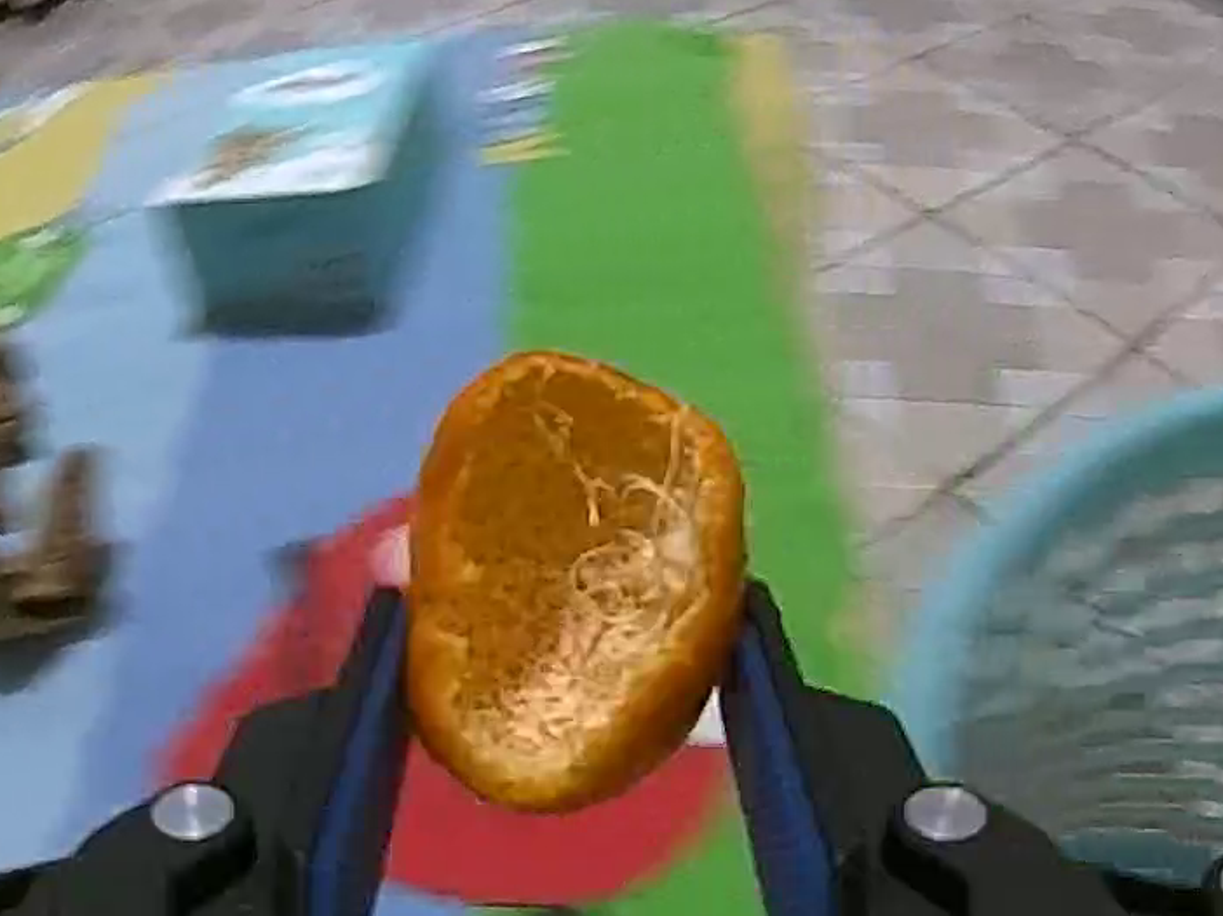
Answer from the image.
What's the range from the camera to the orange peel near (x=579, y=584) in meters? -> 0.106
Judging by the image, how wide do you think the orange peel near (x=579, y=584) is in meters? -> 0.034
